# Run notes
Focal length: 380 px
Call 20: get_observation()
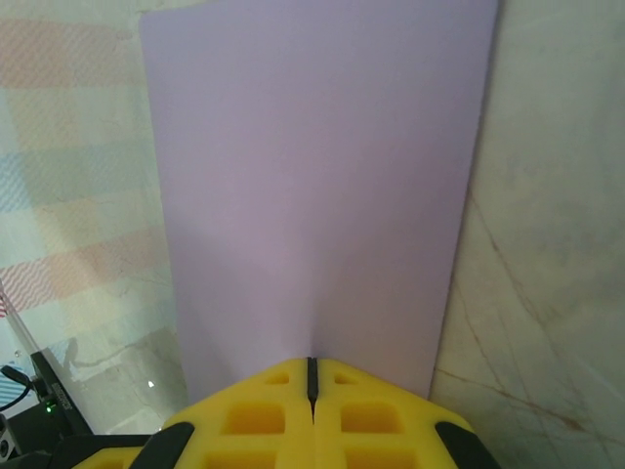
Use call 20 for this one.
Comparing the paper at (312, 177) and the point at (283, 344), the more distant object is the point at (283, 344).
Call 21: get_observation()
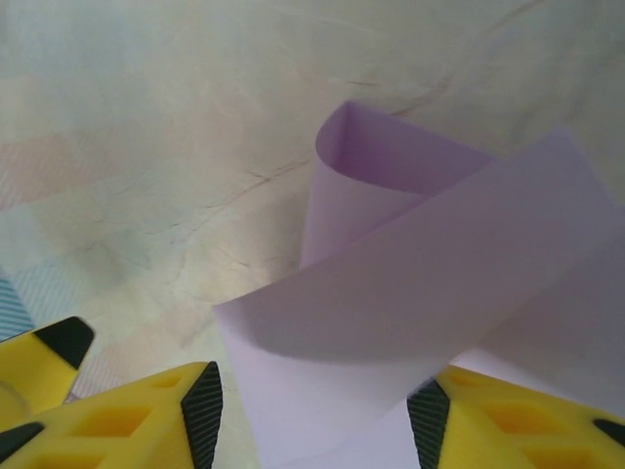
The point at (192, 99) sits 12.5 cm from the camera.
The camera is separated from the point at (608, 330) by 7.6 cm.
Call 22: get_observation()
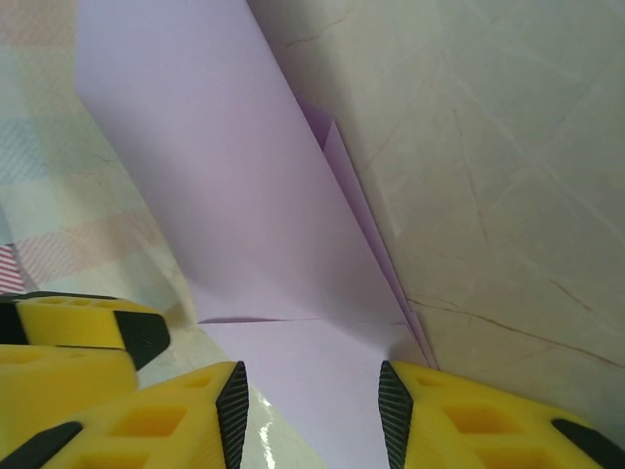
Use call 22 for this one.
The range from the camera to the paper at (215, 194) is 12.0 cm.
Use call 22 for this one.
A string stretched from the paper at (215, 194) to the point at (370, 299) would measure 6.0 cm.
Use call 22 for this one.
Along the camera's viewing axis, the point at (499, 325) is 7.0 cm out.
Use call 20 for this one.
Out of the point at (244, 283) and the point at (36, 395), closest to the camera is the point at (244, 283).
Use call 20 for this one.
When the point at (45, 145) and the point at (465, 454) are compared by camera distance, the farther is the point at (45, 145).
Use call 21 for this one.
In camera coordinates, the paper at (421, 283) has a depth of 8.2 cm.
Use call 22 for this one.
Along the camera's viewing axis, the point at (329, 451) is 12.4 cm out.
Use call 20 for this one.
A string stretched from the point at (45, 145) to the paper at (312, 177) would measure 19.3 cm.
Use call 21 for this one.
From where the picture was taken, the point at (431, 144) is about 8.3 cm away.
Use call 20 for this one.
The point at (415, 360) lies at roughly 7.3 cm from the camera.
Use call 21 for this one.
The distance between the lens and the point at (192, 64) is 11.9 cm.
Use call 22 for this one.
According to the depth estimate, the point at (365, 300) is 9.0 cm from the camera.
